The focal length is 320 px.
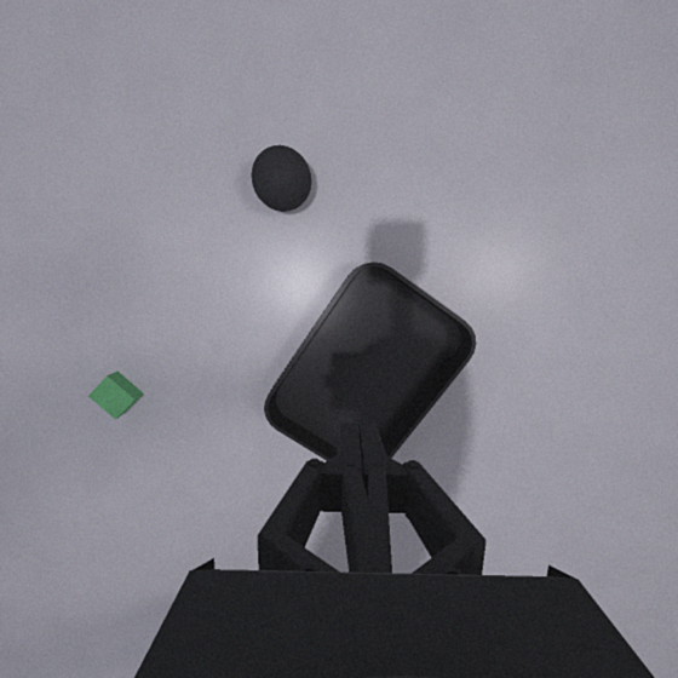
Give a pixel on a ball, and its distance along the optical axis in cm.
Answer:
(281, 178), 20.8 cm

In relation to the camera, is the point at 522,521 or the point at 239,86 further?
the point at 522,521

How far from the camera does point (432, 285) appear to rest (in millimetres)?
264

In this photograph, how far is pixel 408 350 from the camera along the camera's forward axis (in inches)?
10.73

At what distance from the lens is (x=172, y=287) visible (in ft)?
0.866

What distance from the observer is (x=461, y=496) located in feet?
1.003

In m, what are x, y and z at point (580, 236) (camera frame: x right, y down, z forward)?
(0.197, -0.083, 0.257)

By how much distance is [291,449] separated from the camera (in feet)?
0.967

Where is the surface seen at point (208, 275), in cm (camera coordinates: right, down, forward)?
(-10.8, -5.3, 26.2)

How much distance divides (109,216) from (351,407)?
0.254 meters

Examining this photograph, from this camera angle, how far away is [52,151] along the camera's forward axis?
243 mm

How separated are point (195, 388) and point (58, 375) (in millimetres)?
120

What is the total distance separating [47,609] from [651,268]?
0.666 meters

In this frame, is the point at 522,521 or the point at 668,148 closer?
the point at 668,148

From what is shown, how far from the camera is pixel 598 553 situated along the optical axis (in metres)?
0.320

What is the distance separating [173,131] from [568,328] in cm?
35.8

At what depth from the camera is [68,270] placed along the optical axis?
26.1 centimetres

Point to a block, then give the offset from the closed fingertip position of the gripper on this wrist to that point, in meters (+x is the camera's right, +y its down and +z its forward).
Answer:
(115, 395), offset (-0.201, -0.006, 0.096)

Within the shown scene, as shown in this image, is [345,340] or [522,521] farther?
[522,521]

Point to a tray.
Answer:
[369,363]
